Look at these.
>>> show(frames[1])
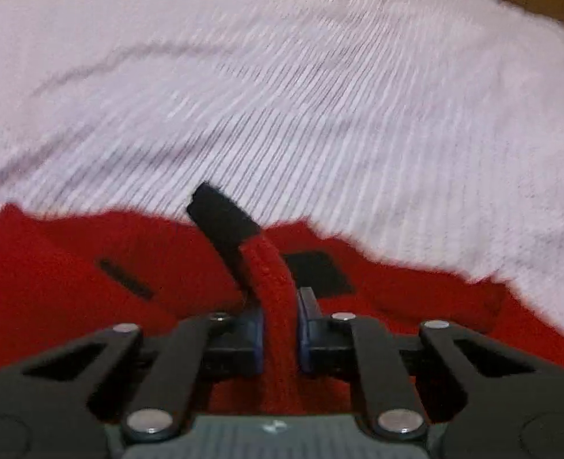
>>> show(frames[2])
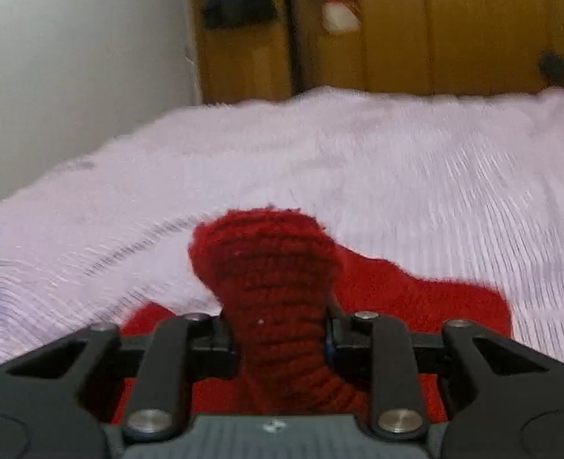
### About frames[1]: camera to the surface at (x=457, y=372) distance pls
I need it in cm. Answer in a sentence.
The camera is separated from the surface at (x=457, y=372) by 7.1 cm.

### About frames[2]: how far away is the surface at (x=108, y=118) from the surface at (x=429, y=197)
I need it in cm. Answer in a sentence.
The distance from the surface at (x=429, y=197) to the surface at (x=108, y=118) is 235.2 cm.

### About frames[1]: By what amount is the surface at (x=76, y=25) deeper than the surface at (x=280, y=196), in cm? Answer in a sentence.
Along the optical axis, the surface at (x=76, y=25) lies beyond the surface at (x=280, y=196) by 15.2 cm.

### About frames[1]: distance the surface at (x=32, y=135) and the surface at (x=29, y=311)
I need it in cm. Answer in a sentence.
The direct distance between the surface at (x=32, y=135) and the surface at (x=29, y=311) works out to 17.8 cm.

